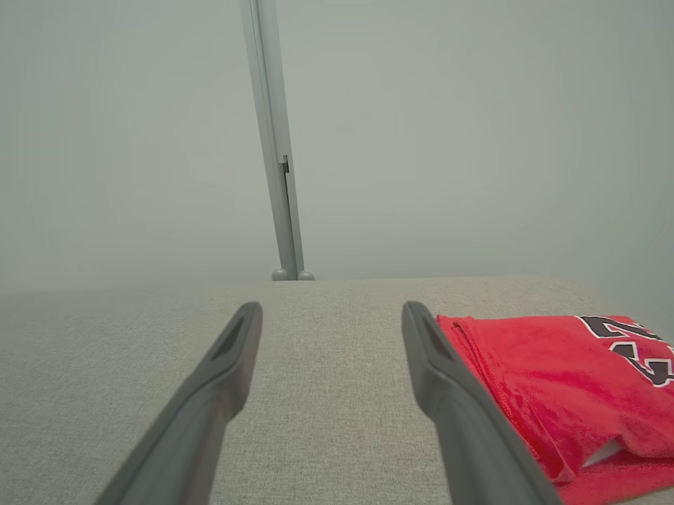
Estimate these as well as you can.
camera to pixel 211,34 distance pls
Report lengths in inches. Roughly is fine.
I'd estimate 26 in.

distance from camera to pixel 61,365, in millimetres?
Estimated at 339 mm.

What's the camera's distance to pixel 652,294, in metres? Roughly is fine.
0.78 m.

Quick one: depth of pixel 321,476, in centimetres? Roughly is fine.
That's 22 cm.

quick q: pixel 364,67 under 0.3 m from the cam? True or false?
False

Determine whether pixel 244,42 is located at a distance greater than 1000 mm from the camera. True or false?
False

